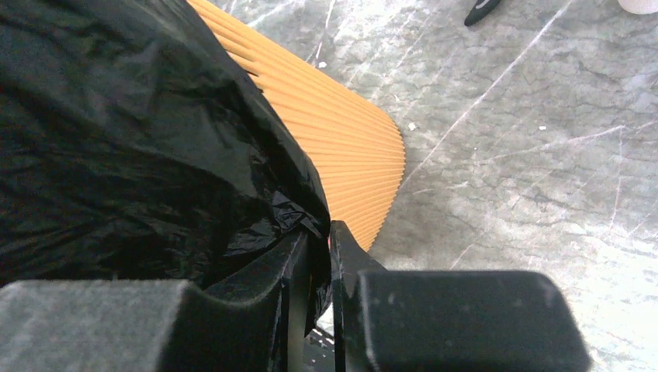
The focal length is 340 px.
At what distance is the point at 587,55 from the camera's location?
232 mm

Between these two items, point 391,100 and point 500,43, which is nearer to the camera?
point 500,43

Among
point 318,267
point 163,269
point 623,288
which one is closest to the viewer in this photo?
point 163,269

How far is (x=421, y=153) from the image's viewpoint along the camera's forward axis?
29.1 centimetres

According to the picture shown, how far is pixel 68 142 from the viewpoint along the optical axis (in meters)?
0.08

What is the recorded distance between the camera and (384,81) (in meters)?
0.30

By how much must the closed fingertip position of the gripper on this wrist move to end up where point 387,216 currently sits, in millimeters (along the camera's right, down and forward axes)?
(54, 11, 159)

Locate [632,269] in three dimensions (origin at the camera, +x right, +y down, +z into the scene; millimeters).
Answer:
(202, 58, 226)

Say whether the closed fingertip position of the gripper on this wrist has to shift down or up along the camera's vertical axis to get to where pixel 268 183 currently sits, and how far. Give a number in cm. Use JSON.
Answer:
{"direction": "up", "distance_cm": 1.9}

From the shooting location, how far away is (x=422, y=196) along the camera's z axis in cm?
29.2

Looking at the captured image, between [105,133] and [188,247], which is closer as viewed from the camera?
[105,133]

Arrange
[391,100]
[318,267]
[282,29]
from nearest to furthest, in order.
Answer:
1. [318,267]
2. [391,100]
3. [282,29]

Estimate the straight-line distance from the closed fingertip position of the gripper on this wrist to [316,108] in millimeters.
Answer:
72

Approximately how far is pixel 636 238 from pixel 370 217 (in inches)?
7.15

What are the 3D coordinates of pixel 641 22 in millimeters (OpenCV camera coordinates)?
(200, -106, 218)

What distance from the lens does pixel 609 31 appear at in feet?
0.74

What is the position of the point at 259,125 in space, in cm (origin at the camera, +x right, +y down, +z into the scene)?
(-2.5, -1.9, 11.0)

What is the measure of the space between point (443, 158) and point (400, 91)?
71mm

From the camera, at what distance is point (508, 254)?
0.26 meters

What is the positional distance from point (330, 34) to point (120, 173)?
28.4 cm

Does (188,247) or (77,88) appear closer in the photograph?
(77,88)

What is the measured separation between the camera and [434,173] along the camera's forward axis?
0.29 metres

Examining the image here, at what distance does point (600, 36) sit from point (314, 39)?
23.4cm

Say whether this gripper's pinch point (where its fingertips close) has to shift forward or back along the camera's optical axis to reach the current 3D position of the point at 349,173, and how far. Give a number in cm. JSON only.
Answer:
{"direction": "forward", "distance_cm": 7.0}

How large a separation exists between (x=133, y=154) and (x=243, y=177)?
33 mm

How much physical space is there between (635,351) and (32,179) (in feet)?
1.09

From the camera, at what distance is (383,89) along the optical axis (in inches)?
11.98
